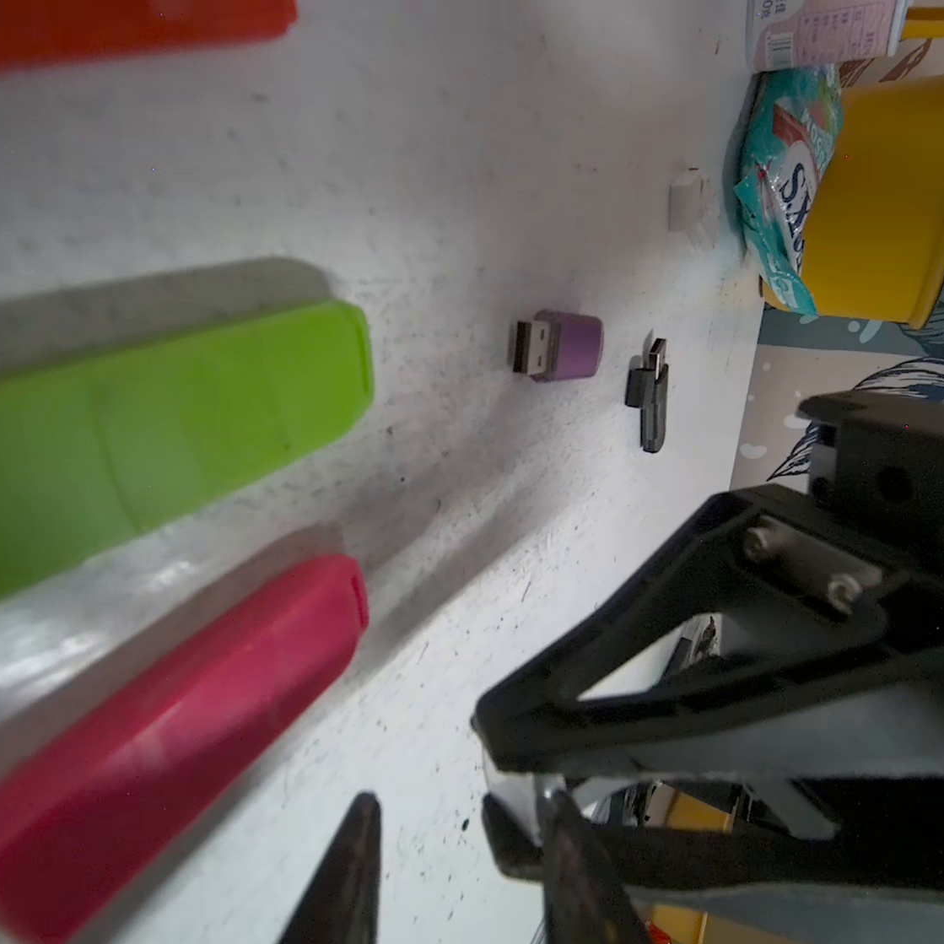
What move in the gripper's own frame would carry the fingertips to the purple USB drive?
right 2.5 centimeters / up 5.5 centimeters / forward 8.5 centimeters
